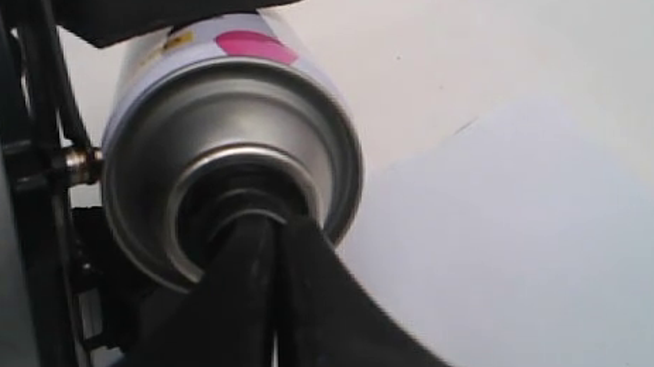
[request] How far should the end effector advance along its axis to be level with the can near (230,127)? Round it.
[reply] 0.02 m
[request] Homework: given the wrist camera view, must the robot's hand move up or down to point directly at the can near (230,127)?
[reply] up
